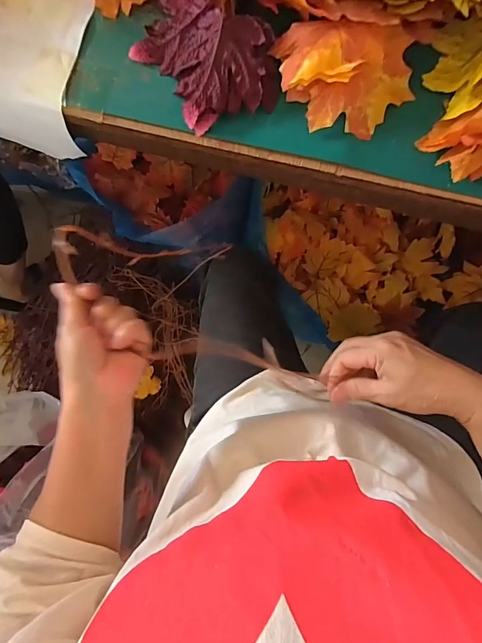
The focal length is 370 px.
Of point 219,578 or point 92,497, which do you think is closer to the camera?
point 219,578

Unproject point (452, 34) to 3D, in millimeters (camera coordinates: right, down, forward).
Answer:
(178, -241, 327)

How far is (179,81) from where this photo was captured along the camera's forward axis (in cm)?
35.3

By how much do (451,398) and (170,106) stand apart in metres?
0.360

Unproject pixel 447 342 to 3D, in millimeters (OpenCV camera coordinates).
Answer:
(377, 40, 699)

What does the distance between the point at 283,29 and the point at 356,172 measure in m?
0.140

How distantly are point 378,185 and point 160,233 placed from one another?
54.9cm

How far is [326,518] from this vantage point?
0.227 m

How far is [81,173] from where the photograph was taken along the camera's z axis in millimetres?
887

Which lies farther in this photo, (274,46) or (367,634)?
(274,46)

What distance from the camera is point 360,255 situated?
744mm

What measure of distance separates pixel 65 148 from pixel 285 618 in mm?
466

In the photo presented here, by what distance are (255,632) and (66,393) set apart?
8.72 inches

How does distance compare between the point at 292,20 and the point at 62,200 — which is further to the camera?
the point at 62,200

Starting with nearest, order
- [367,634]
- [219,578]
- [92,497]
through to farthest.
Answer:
[367,634], [219,578], [92,497]

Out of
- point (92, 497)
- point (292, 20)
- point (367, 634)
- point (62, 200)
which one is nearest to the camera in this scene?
point (367, 634)

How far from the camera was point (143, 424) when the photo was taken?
883 millimetres

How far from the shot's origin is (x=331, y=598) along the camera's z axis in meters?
0.186

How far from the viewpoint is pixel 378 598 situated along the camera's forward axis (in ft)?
0.609

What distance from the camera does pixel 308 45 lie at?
12.43 inches

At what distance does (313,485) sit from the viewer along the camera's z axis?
0.887 feet

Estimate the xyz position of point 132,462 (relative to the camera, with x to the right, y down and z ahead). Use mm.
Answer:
(-232, 299, 773)

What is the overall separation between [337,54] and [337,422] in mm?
320
